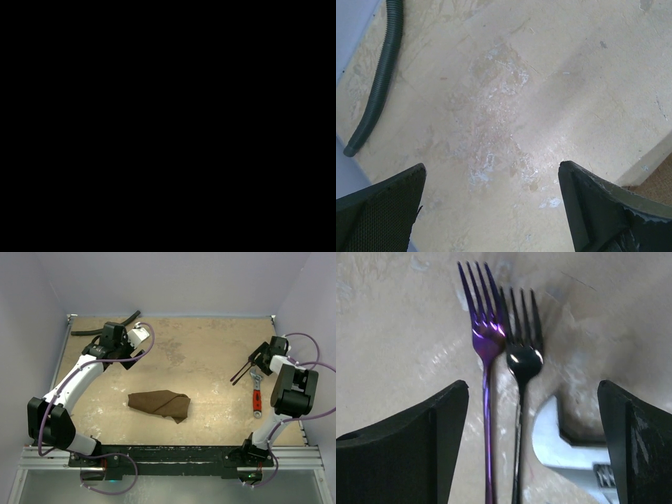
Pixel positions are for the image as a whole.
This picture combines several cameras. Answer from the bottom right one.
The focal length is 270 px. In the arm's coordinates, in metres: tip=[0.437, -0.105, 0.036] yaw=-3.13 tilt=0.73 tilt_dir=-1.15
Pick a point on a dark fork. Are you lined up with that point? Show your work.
Dark fork: pixel (523, 356)
Going straight down, the gripper lands at: (544, 375)
Offset right in the image ≈ -0.012 m
Offset up in the image ≈ 0.011 m
Image right, in the arm's axes = (cos(yaw), sin(yaw)) = (cos(-3.13), sin(-3.13)) = (-1.000, -0.012)
Image up, in the arm's axes = (-sin(yaw), cos(yaw)) = (0.012, -1.000)
Move = offset right · image right + offset up · image up = -0.012 · (-1.000, -0.012) + 0.011 · (0.012, -1.000) = (0.012, -0.011) m
Target = tip + move = (0.437, -0.105) + (0.012, -0.011) = (0.449, -0.116) m
Length of the move = √(0.012² + (-0.011)²) = 0.016 m
Lined up (within 0.02 m)? 0.016 < 0.02, so yes
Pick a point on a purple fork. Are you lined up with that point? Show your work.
Purple fork: pixel (485, 334)
Going straight down, the gripper lands at: (544, 375)
Offset right in the image ≈ -0.037 m
Offset up in the image ≈ 0.024 m
Image right, in the arm's axes = (cos(yaw), sin(yaw)) = (cos(-3.13), sin(-3.13)) = (-1.000, -0.012)
Image up, in the arm's axes = (-sin(yaw), cos(yaw)) = (0.012, -1.000)
Move = offset right · image right + offset up · image up = -0.037 · (-1.000, -0.012) + 0.024 · (0.012, -1.000) = (0.037, -0.024) m
Target = tip + move = (0.437, -0.105) + (0.037, -0.024) = (0.474, -0.129) m
Length of the move = √(0.037² + (-0.024)²) = 0.044 m
Lined up (within 0.02 m)? 0.044 ≥ 0.02, so no
